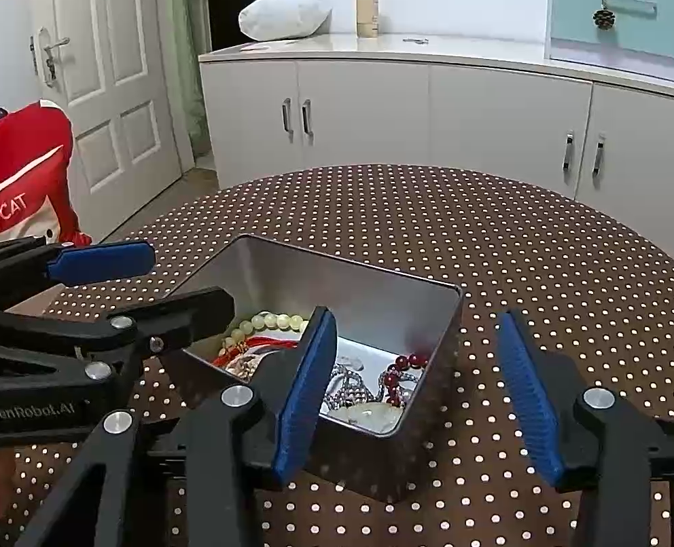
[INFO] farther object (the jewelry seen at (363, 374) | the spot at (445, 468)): the jewelry seen at (363, 374)
